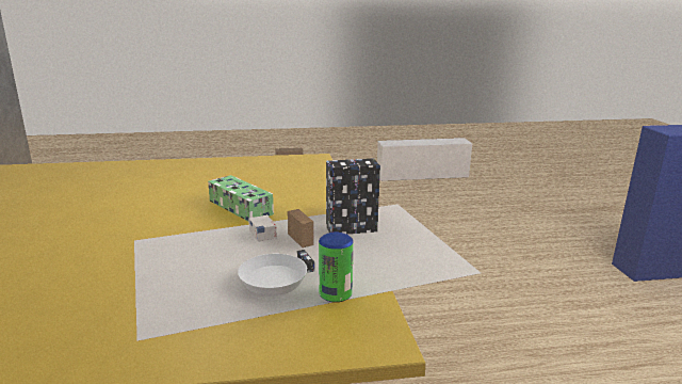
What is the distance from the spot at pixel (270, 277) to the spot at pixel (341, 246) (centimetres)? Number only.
20.4

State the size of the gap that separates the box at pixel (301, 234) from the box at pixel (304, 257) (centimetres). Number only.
5.1

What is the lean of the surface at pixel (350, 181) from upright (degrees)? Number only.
0

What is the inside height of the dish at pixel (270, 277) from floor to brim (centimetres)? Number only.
2.3

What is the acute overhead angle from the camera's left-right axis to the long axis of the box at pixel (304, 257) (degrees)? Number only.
65

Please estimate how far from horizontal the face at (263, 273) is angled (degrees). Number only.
0

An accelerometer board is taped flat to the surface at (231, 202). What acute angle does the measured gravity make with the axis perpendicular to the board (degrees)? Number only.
90

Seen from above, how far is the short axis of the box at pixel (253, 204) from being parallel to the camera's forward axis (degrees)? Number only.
46

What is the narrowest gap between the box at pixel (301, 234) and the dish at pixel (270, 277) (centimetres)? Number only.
8.5

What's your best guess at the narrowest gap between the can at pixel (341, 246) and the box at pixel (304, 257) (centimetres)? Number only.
6.6

